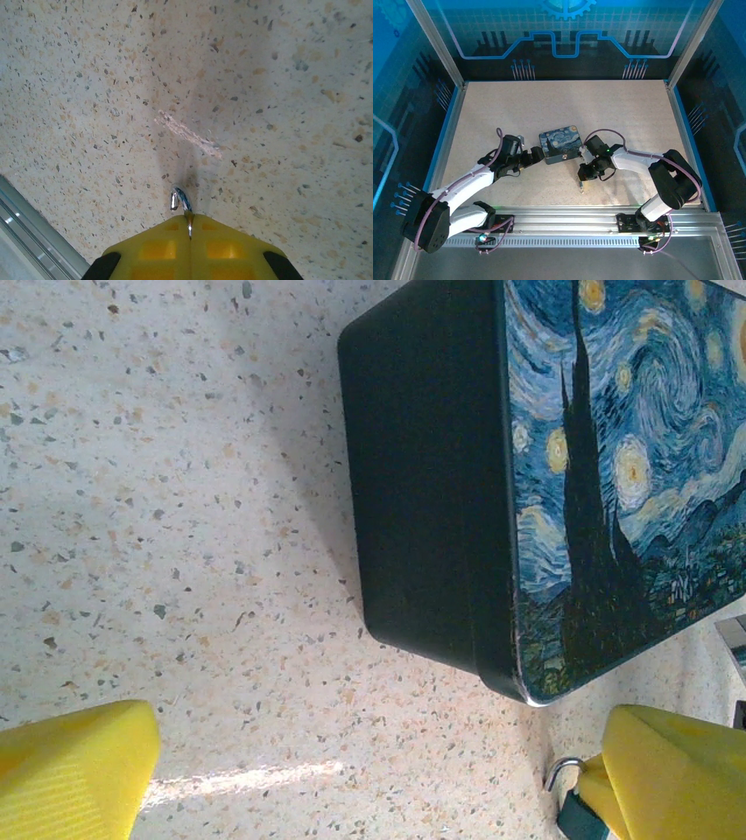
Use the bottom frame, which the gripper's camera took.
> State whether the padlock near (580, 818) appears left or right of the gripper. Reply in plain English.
Aligning the TCP with the padlock near (580, 818) requires a shift to the right.
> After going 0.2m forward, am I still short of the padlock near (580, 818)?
no
